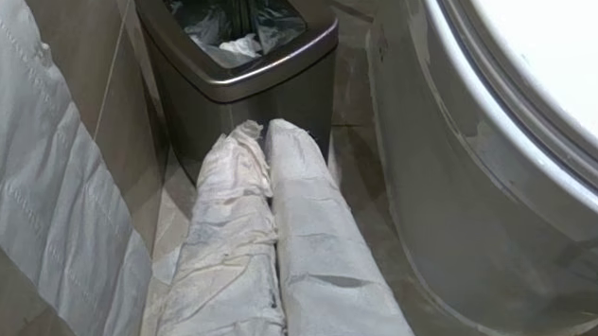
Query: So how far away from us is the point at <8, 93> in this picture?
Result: 9.4 inches
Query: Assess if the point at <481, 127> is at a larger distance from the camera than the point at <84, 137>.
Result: yes
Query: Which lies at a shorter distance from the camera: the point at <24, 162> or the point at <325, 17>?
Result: the point at <24, 162>
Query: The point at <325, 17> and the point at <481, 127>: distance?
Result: 11.6 inches
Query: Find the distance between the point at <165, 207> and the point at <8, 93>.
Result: 27.1 inches
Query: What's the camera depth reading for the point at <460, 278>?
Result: 28.9 inches
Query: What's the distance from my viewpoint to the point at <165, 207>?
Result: 36.1 inches
